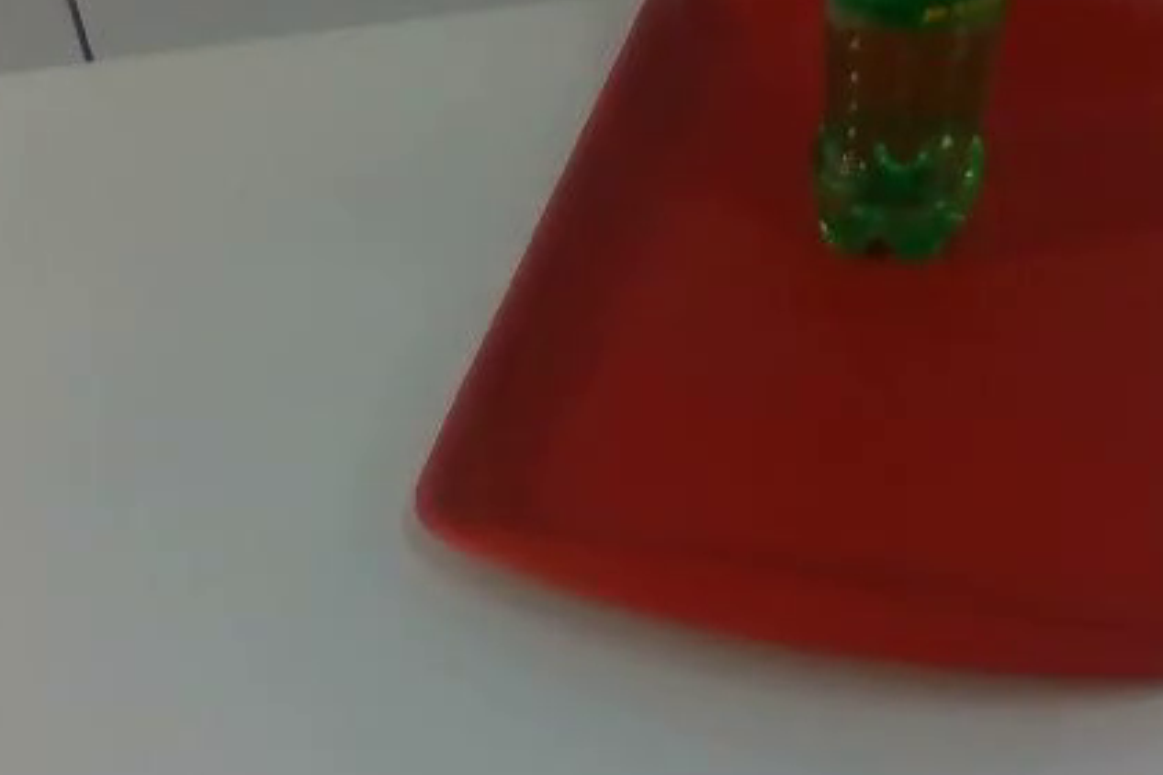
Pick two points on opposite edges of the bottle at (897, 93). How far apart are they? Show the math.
True size: about 5.2 cm
Edge pixels: (828, 89), (985, 98)
Apparent size = sqrt((985 - 828)^2 + (98 - 89)^2) = 157 px
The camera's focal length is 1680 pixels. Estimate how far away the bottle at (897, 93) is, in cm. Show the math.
Depth = focal length * true size / apparent size = 1680 * 5.2 / 157 = 55.6 cm
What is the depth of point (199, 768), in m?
0.482
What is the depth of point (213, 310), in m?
0.611
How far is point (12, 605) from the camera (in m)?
0.523
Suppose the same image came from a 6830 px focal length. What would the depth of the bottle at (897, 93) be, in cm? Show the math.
Depth = focal length * true size / apparent size = 6830 * 5.2 / 157 = 226.2 cm
